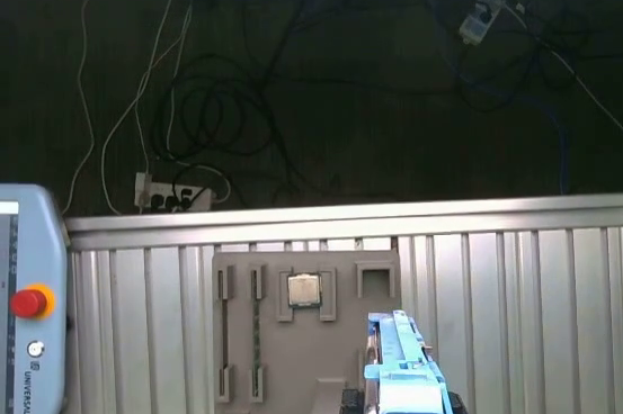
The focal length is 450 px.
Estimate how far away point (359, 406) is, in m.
0.137
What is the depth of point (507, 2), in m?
1.332
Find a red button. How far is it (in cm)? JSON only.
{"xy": [28, 303], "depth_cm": 44.5}
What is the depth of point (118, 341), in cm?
50.1
